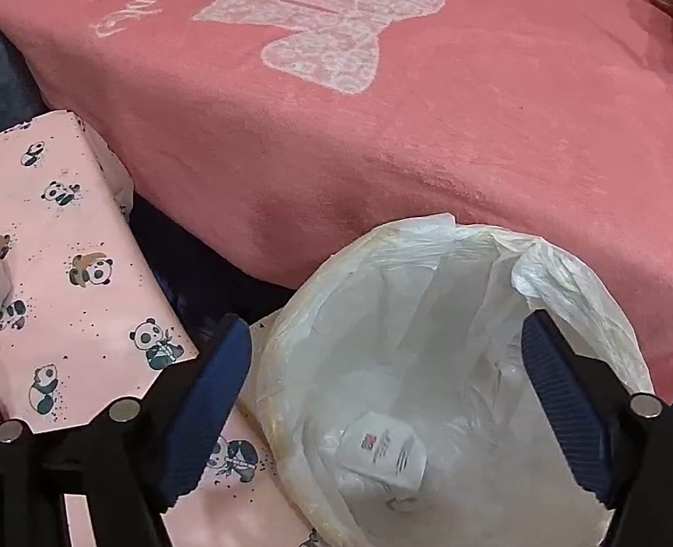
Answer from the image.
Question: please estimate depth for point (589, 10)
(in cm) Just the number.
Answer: 51.2

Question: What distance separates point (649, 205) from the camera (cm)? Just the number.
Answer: 31.0

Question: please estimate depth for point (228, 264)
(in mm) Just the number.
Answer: 543

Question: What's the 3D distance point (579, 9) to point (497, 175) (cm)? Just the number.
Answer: 44.1

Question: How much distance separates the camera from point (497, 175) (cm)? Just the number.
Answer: 31.3

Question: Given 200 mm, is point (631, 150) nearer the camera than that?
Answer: no

